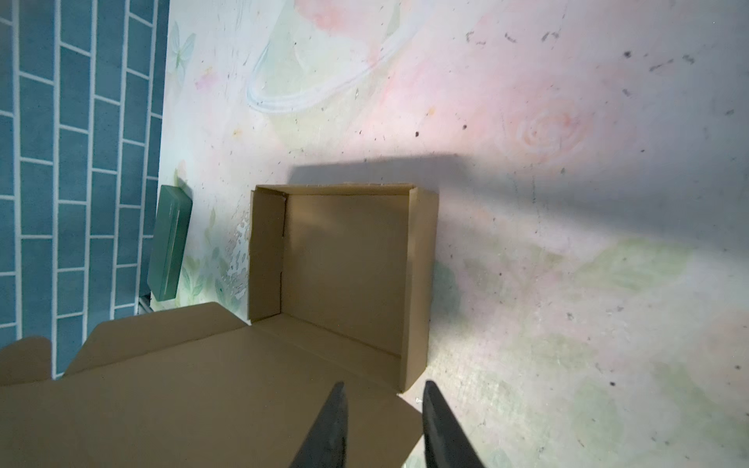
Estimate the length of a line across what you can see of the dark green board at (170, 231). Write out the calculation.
True size ~ 20.7 cm
Edges: (160, 300), (177, 187)
Size in pixels = sqrt((177 - 160)**2 + (300 - 187)**2) = 114 px
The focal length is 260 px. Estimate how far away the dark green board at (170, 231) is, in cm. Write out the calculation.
Depth = focal length * true size / size in pixels = 260 * 20.7 / 114 = 47.2 cm
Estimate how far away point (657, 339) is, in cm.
15.0
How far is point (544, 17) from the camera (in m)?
0.176
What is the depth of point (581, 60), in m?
0.166
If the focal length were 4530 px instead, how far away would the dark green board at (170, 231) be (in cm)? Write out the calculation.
Depth = focal length * true size / size in pixels = 4530 * 20.7 / 114 = 822.6 cm
